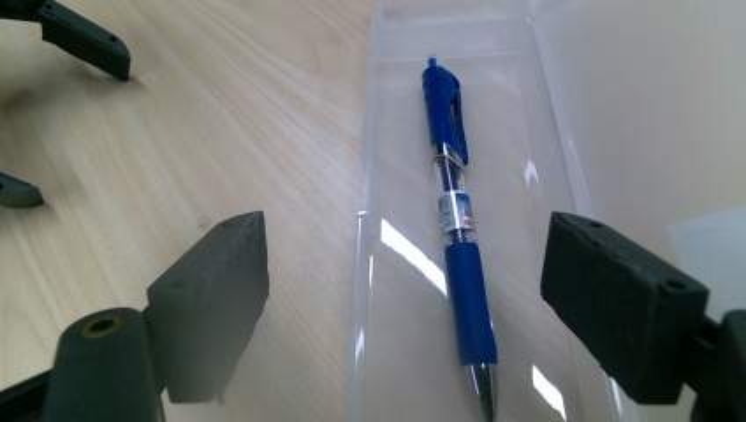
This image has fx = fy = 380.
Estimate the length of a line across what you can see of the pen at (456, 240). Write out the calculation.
True size ≈ 1.0 cm
Opposite edges: (446, 242), (475, 237)
Apparent size = √((475 - 446)² + (242 - 237)²) = 29 px
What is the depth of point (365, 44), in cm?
20.1
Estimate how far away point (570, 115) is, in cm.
16.5
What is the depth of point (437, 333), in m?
0.129
